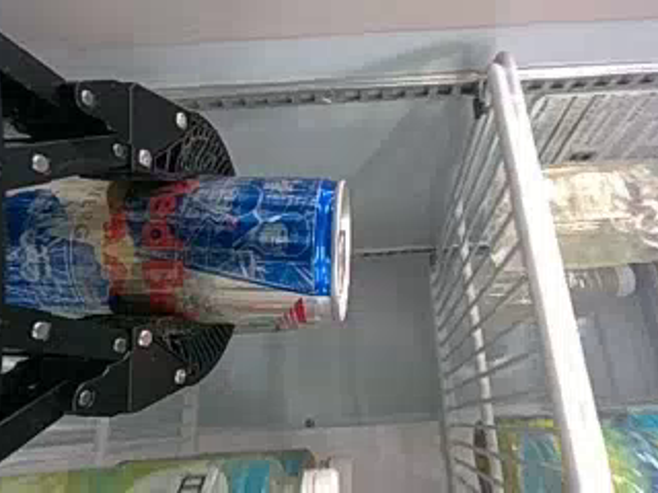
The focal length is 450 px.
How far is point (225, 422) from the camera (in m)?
0.500
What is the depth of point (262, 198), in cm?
14.6
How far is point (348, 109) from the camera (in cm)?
28.8
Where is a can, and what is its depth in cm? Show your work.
Location: (212, 249)
Edges: (175, 315), (178, 181)
Size in the image = √((178 − 175)² + (315 − 181)²) = 134 px
Real size ≈ 4.4 cm
Distance = focal length × real size ÷ size in the image = 450 × 4.4 ÷ 134 = 14.8 cm
